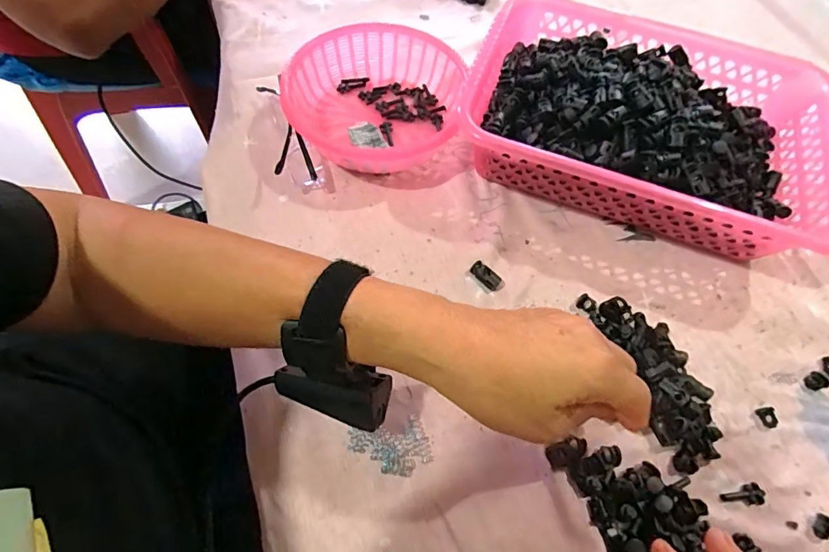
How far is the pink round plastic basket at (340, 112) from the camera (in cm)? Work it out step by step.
Edges: (279, 94), (462, 94)
Real size ~ 17.4 cm
Size in pixels = 462 - 279 = 183 px
Focal length ~ 460 px
Depth = focal length * real size / size in pixels = 460 * 17.4 / 183 = 43.7 cm
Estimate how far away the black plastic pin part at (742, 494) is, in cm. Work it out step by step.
Edges: (719, 495), (765, 495)
Real size ~ 3.1 cm
Size in pixels = 765 - 719 = 46 px
Depth = focal length * real size / size in pixels = 460 * 3.1 / 46 = 31.0 cm
